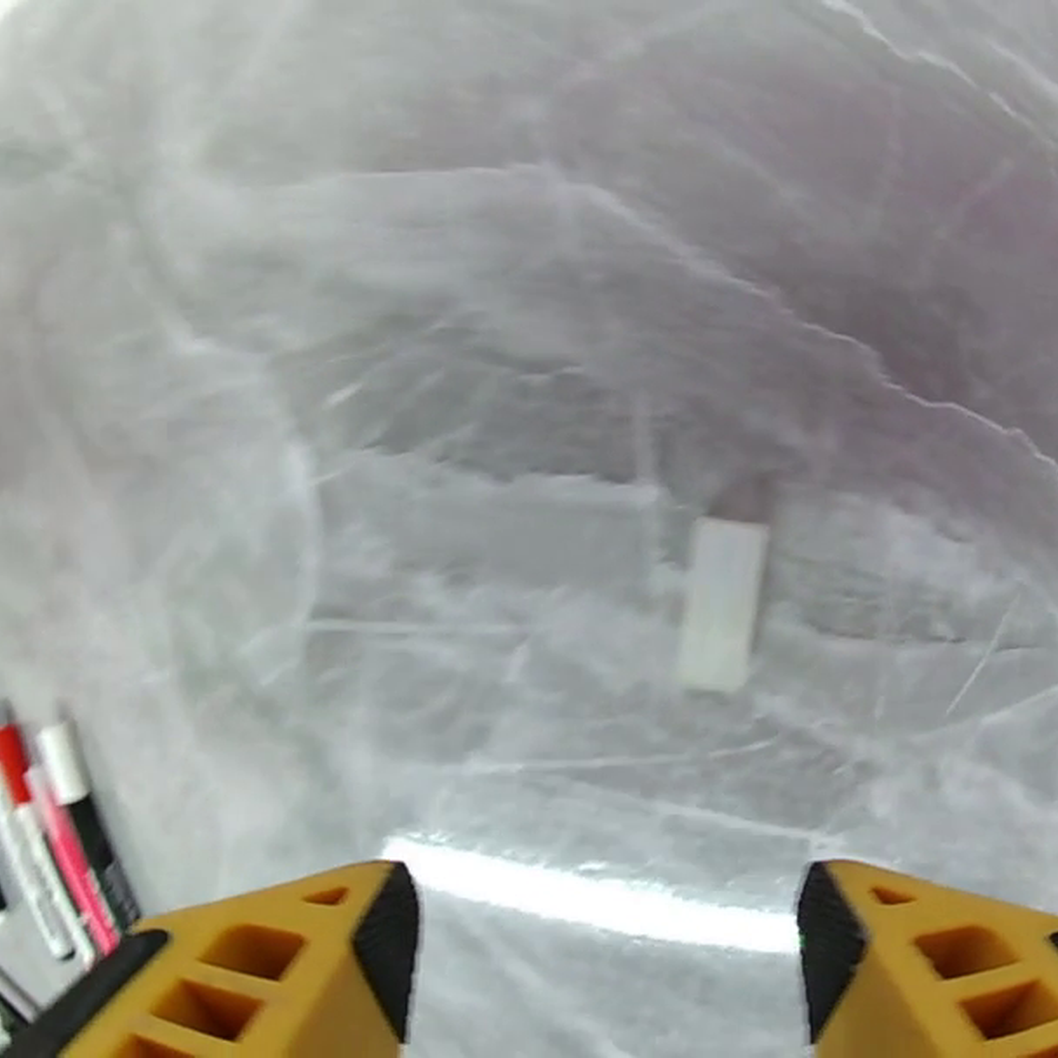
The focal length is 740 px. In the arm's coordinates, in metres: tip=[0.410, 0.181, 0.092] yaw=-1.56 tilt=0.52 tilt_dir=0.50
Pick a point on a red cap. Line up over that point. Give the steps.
Red cap: pixel (7, 747)
Where the gripper would land: (704, 733)
Offset right in the picture ≈ -0.313 m
Offset up in the picture ≈ -0.053 m
Picture right, in the arm's axes = (cos(yaw), sin(yaw)) = (cos(-1.56), sin(-1.56)) = (0.011, -1.000)
Picture up, in the arm's axes = (-sin(yaw), cos(yaw)) = (1.000, 0.011)
Move = offset right × picture right + offset up × picture up = -0.313 × (0.011, -1.000) + (-0.053) × (1.000, 0.011) = (-0.056, 0.312) m
Target = tip + move = (0.410, 0.181) + (-0.056, 0.312) = (0.354, 0.493) m
Distance to move = √((-0.056)² + 0.312²) = 0.317 m
Lined up to begin with (within 0.02 m)? 0.317 ≥ 0.02, so no
